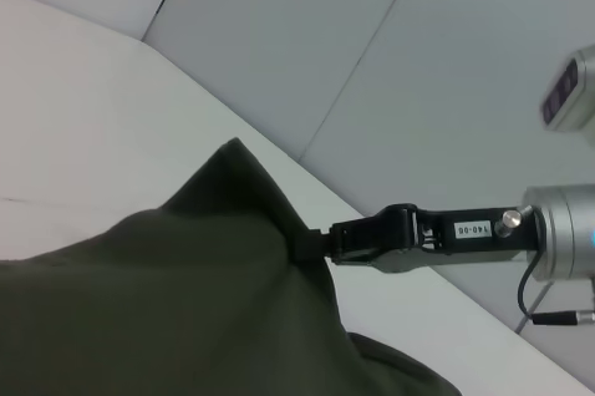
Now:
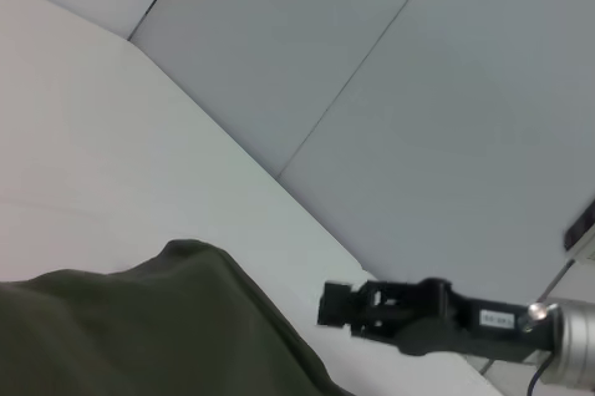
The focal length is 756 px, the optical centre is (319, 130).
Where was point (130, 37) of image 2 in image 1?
[143, 38]
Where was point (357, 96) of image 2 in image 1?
[369, 74]
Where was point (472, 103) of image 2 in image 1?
[482, 70]
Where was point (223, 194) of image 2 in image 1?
hidden
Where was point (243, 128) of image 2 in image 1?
[261, 117]
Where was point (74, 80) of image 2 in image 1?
[93, 85]
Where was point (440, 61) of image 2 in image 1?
[447, 31]
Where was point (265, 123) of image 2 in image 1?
[282, 109]
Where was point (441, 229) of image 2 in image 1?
[463, 195]
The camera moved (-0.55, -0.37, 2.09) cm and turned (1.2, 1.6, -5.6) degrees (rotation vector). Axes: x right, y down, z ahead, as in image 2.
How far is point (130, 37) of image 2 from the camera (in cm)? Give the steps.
In image 1: (143, 38)
Lens distortion: small
With the camera's turn undone = (143, 38) rotated by (-1.2, -1.6, 5.6) degrees = (130, 36)
Disparity in y = 36 - 37 = -1 px, too small to triangulate
Depth by eye ≈ 121.3 cm
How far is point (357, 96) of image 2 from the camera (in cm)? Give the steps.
In image 1: (369, 74)
Lens distortion: small
With the camera's turn undone = (369, 74) rotated by (-1.2, -1.6, 5.6) degrees = (352, 94)
Disparity in x = 352 - 357 = -5 px, too small to triangulate
Depth by eye ≈ 101.6 cm
